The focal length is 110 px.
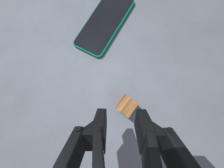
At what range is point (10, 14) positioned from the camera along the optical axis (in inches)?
11.03

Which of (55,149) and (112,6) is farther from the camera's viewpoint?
(112,6)

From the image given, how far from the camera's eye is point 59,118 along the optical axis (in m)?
0.201

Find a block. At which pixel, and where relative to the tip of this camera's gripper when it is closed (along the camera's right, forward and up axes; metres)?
(126, 105), offset (0.011, 0.045, 0.003)

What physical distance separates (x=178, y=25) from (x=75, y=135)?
242mm

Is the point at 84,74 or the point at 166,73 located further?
the point at 84,74

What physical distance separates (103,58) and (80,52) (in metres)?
0.050

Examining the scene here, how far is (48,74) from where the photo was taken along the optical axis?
0.738ft

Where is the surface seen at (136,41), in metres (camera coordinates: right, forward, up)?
(0.045, 0.213, 0.079)

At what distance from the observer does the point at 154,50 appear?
0.667 ft

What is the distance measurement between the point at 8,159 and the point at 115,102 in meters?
0.211

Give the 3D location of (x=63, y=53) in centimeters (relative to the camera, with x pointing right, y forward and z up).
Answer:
(-9.8, 23.1, 6.3)

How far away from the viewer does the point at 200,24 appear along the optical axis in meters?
0.202

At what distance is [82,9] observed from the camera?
249 mm

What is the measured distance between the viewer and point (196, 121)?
6.63 inches

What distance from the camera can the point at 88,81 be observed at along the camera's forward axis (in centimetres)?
20.9

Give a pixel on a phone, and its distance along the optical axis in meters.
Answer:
(103, 26), 0.222 meters

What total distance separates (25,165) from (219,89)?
337mm
